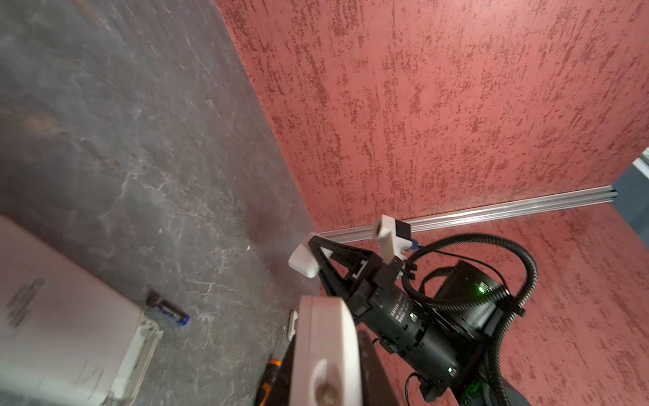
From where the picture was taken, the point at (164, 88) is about 27.3 centimetres away.
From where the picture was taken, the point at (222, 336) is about 31.5 centimetres away.
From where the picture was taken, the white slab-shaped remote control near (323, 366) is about 6.7 centimetres away.
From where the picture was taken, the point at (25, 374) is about 13.2 centimetres away.
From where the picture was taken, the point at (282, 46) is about 48.9 centimetres away.
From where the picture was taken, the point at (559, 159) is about 71.9 centimetres away.
